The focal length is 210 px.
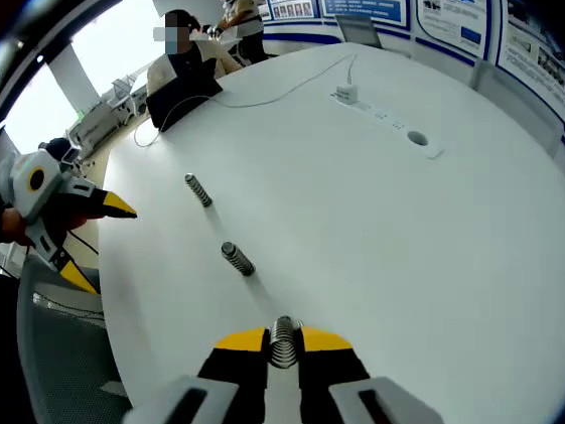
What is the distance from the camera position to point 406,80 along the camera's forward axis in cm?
45.0

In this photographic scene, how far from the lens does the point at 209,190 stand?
30.4 centimetres

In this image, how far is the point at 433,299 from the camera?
6.44 inches

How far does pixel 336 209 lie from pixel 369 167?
0.088m

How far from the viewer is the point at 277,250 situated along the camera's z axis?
0.755ft

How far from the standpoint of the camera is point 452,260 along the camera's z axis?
0.180m

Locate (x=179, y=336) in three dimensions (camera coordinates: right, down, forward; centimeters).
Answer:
(-11.7, 13.8, 18.8)

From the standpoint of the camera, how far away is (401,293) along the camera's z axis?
0.177 metres

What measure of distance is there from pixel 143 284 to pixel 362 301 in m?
0.274

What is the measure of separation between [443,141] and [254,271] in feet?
1.256

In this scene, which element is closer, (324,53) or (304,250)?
(304,250)

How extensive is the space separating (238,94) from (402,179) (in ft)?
1.545

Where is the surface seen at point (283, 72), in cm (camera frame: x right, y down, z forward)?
(0.2, -44.0, 56.0)

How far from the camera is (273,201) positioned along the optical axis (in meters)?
0.269

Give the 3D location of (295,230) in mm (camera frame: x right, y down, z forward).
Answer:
(15, 21, 240)

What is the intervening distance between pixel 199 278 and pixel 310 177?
191 millimetres

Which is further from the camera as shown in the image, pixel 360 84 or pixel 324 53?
pixel 324 53

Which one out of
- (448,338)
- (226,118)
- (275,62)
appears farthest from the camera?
(275,62)

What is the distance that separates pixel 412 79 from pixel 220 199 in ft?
2.095

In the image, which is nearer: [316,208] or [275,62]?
[316,208]

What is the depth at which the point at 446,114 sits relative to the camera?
1.107 feet

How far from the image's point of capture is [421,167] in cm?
26.1

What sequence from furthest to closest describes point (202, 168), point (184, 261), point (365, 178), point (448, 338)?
point (202, 168)
point (365, 178)
point (184, 261)
point (448, 338)
